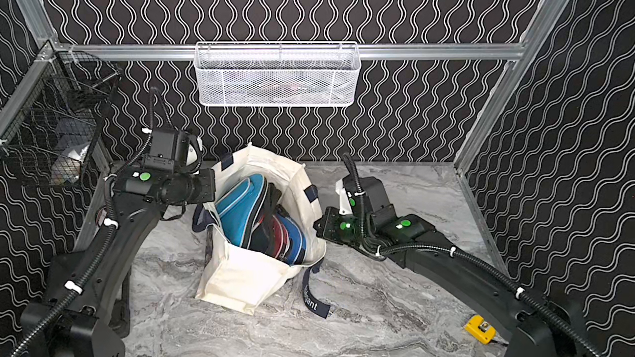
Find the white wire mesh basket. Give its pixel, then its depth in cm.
(278, 73), 129.6 cm
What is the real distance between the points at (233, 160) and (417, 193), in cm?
62.8
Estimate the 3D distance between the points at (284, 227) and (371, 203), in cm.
30.9
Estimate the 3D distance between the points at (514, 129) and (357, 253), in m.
0.67
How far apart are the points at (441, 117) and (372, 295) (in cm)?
59.2
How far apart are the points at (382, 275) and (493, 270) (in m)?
0.49
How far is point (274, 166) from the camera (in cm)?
92.3
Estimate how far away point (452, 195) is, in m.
1.16
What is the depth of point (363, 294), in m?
0.95
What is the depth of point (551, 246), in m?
0.87
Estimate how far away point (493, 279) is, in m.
0.49
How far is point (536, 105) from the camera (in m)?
0.93
